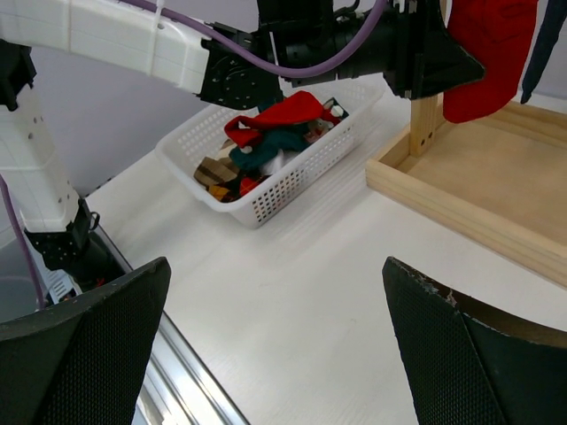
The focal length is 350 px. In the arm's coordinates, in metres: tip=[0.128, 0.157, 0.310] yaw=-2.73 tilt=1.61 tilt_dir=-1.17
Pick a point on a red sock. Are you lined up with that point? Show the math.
Red sock: at (493, 30)
Going straight down, the gripper lands at: (346, 419)
Gap right in the image: about 0.196 m
Gap up in the image: about 0.260 m
Image right, in the arm's axes = (cos(yaw), sin(yaw)) = (cos(-2.73), sin(-2.73)) = (-0.916, -0.400)
Image up, in the arm's axes = (-sin(yaw), cos(yaw)) = (0.400, -0.916)
Move = gap right * image right + gap up * image up = 0.196 * (-0.916, -0.400) + 0.260 * (0.400, -0.916) = (-0.076, -0.317) m
Target = tip + move = (0.128, 0.157) + (-0.076, -0.317) = (0.052, -0.160) m
Distance to move = sqrt((-0.076)^2 + (-0.317)^2) = 0.326 m
Lined up (within 0.02 m)? 0.326 >= 0.02, so no
